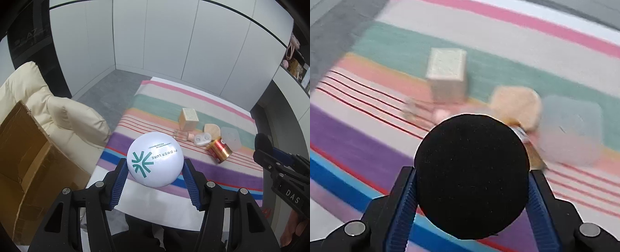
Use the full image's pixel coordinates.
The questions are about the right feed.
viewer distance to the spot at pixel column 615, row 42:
0.418 metres
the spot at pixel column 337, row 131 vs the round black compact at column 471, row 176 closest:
the round black compact at column 471, row 176
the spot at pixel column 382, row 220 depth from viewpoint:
0.084 metres
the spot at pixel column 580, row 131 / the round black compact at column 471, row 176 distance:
0.240 metres
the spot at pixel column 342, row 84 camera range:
0.398 metres
